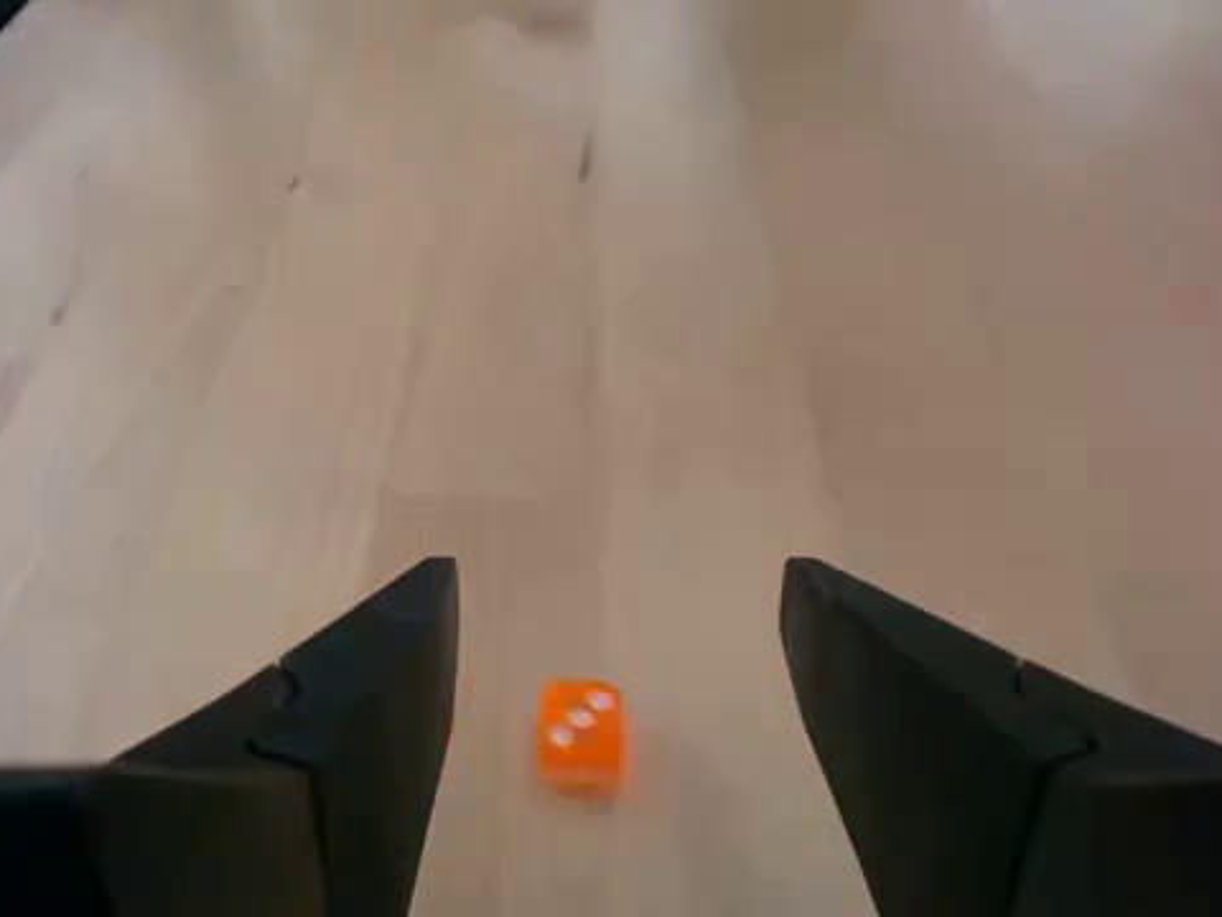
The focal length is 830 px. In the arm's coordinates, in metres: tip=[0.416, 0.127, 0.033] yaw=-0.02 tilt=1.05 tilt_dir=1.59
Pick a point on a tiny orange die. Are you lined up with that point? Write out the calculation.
Tiny orange die: pixel (581, 729)
Where the gripper would land if lowered vertically: (631, 714)
Gap right in the image ≈ -0.009 m
Gap up in the image ≈ -0.002 m
Image right, in the arm's axes = (cos(yaw), sin(yaw)) = (cos(-0.02), sin(-0.02)) = (1.000, -0.020)
Image up, in the arm's axes = (-sin(yaw), cos(yaw)) = (0.020, 1.000)
Move = gap right × image right + gap up × image up = -0.009 × (1.000, -0.020) + (-0.002) × (0.020, 1.000) = (-0.009, -0.002) m
Goal = tip + move = (0.416, 0.127) + (-0.009, -0.002) = (0.407, 0.125) m
Distance to move = √((-0.009)² + (-0.002)²) = 0.009 m
Lined up (within 0.02 m)? 0.009 < 0.02, so yes
